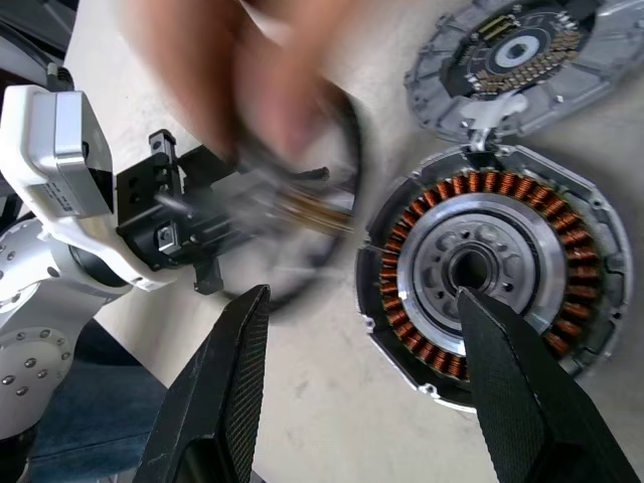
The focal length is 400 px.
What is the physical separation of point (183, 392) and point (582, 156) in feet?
0.48

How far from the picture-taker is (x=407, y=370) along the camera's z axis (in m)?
0.15

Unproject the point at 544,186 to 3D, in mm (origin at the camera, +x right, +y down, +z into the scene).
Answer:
(76, -18, 133)

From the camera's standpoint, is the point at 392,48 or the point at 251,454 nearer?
the point at 251,454

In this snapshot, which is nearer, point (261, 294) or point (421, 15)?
point (261, 294)

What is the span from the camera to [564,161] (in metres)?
0.14

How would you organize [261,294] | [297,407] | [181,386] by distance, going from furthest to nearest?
[297,407], [261,294], [181,386]

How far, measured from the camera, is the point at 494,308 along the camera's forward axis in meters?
0.09

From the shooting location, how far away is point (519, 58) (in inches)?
6.03

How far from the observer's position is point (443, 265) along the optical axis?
154 millimetres

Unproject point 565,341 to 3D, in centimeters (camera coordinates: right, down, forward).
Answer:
(7.7, 3.1, 12.4)

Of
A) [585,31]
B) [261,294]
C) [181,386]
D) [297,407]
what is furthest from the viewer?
[297,407]

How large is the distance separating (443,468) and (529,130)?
0.13 m

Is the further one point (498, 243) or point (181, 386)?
point (498, 243)

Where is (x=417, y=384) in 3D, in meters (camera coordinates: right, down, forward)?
(0.037, 0.054, 0.150)

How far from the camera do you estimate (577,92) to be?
138mm

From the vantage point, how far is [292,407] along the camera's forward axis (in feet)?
0.65

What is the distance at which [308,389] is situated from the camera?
19.4 cm

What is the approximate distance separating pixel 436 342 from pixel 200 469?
107 mm

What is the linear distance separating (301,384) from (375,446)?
0.155ft

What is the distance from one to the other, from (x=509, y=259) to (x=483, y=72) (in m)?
0.08

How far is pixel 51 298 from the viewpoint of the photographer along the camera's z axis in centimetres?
20.1

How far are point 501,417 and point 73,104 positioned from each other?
0.550ft
